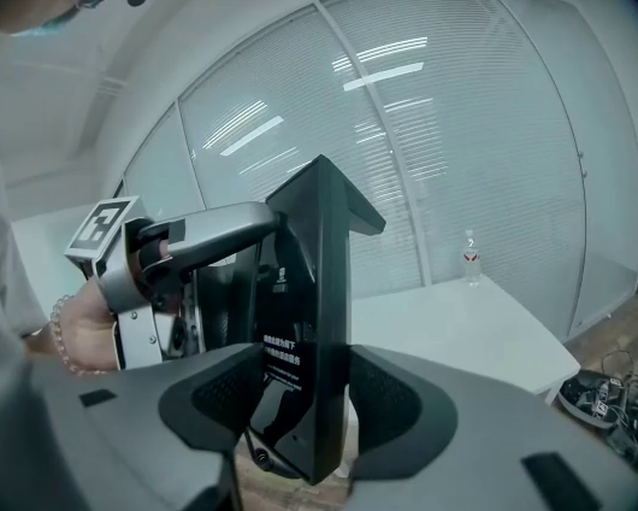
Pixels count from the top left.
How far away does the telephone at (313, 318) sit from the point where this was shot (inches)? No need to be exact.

4 in

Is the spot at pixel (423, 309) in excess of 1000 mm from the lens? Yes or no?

no

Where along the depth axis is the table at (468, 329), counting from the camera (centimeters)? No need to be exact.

47 cm

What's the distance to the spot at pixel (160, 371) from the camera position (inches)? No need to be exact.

2 in

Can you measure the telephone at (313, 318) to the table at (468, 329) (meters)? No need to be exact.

0.65 m

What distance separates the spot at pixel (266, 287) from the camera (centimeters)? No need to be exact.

12 cm

